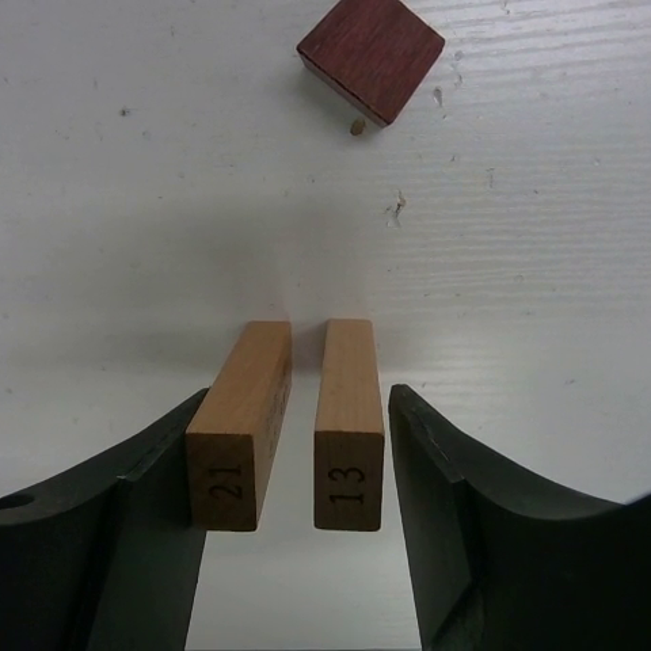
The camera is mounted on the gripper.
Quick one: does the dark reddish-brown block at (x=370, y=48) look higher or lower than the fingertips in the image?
higher
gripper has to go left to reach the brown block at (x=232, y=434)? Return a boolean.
true
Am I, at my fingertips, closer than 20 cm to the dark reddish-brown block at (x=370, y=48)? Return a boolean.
true
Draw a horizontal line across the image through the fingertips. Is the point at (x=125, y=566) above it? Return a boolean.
false
